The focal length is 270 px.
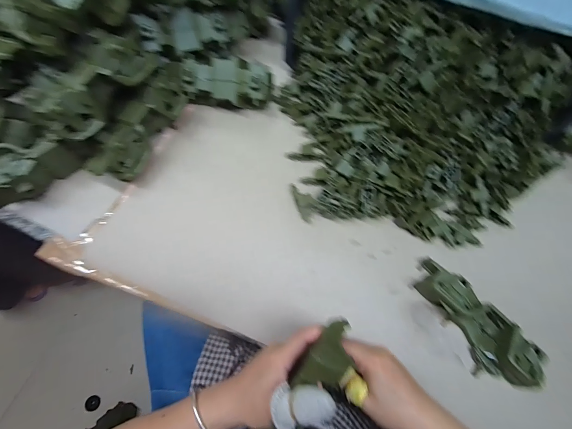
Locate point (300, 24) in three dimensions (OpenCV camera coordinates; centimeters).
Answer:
(2.5, -32.0, 44.7)

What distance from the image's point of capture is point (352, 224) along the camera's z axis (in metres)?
0.422

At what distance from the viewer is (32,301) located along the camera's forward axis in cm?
103.2

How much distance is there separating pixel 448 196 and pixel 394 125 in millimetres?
145

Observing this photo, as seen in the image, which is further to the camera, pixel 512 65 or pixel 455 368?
pixel 512 65

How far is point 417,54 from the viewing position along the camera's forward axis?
0.419m

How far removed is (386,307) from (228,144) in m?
0.379

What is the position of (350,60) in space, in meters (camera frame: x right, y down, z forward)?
(0.113, -0.271, 0.468)

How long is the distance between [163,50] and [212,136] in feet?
0.491

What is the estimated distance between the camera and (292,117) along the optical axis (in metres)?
0.494

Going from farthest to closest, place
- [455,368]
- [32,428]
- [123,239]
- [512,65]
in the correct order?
[32,428] > [512,65] > [123,239] > [455,368]

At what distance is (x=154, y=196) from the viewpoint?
1.431 ft

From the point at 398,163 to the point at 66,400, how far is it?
131.9cm

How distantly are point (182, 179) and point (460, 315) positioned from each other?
1.528 feet

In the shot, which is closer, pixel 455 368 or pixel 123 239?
pixel 455 368

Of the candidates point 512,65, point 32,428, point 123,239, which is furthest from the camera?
point 32,428

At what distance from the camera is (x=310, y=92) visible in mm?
506

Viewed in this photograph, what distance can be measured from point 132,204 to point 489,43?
2.105 ft

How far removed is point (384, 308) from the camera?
1.258 feet

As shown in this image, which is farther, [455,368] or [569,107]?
[569,107]

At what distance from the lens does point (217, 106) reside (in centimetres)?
49.1

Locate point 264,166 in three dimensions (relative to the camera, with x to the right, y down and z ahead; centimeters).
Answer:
(-3.9, -8.6, 47.4)

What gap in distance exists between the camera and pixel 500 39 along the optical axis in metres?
0.438
